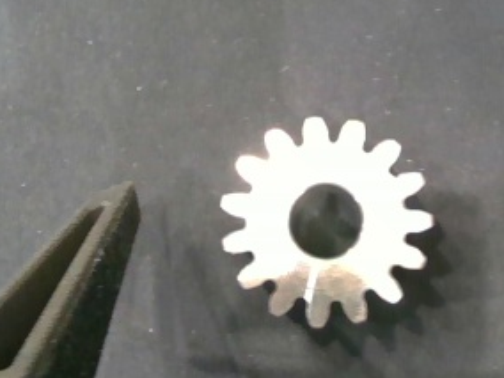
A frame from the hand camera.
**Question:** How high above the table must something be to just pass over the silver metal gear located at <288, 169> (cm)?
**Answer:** 2.7 centimeters

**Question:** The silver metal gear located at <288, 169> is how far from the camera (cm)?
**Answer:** 11.6 centimeters

